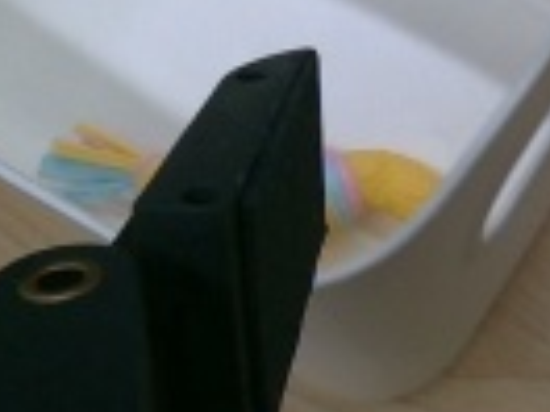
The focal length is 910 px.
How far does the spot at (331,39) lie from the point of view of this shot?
13.4 in

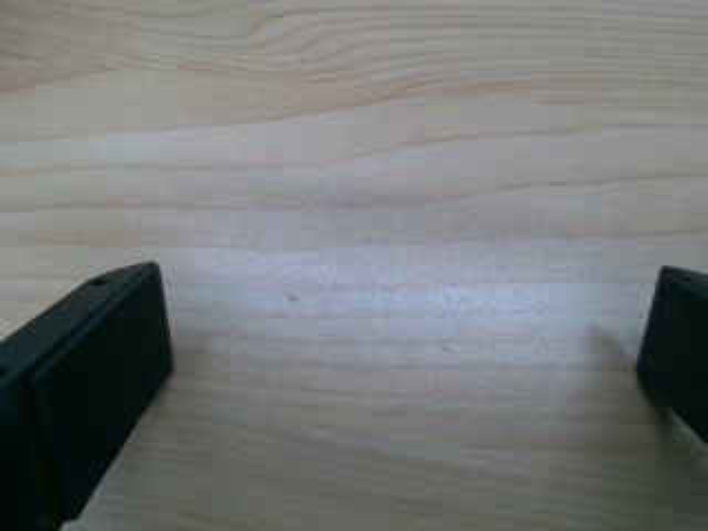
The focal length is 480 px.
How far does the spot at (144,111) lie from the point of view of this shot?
4.9 in

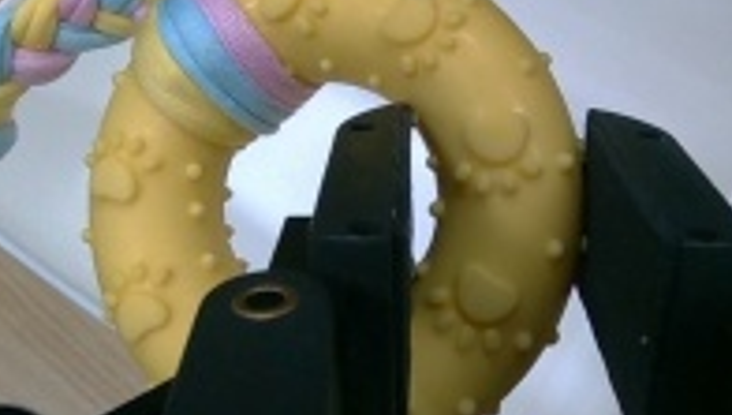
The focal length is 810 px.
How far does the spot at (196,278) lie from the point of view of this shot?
4.2 in

